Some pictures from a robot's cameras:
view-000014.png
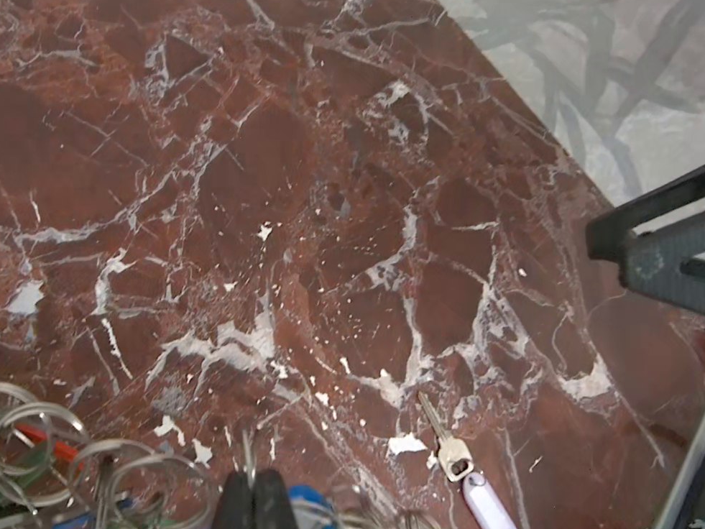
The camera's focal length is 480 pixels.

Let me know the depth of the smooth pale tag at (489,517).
0.338 m
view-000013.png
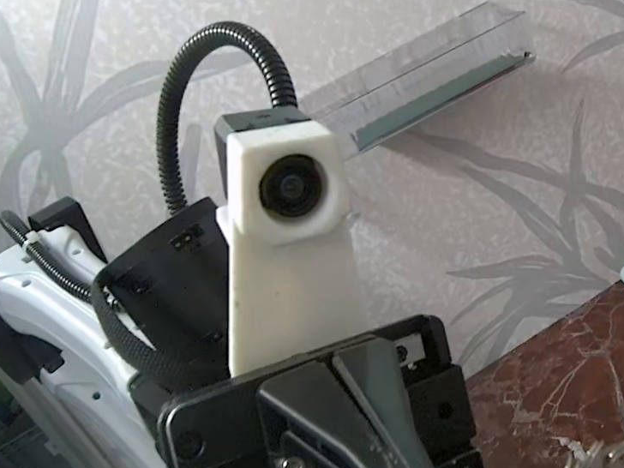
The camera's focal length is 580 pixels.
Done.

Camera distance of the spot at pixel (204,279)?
0.275 m
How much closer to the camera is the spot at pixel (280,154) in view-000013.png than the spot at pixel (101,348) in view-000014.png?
0.069 m
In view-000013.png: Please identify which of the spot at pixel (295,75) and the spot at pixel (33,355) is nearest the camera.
the spot at pixel (33,355)
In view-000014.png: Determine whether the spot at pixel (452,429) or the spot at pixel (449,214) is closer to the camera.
the spot at pixel (452,429)
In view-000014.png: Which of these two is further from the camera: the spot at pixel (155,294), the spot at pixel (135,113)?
the spot at pixel (135,113)
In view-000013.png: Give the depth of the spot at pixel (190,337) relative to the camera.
0.274 m
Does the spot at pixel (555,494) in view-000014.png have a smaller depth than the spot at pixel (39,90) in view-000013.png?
yes
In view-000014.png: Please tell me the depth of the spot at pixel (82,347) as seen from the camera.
0.244 m
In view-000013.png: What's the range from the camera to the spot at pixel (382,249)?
0.810 m
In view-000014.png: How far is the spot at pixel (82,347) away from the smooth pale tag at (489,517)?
0.267 m
